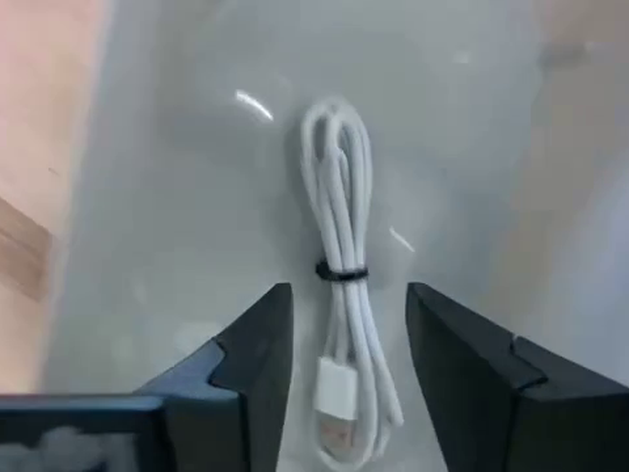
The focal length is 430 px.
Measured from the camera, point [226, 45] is 13 cm away.
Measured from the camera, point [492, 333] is 8 cm away.
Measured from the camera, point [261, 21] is 13 cm away.
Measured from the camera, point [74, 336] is 14 cm away.
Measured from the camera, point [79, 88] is 12 cm away.
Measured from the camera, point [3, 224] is 13 cm away.
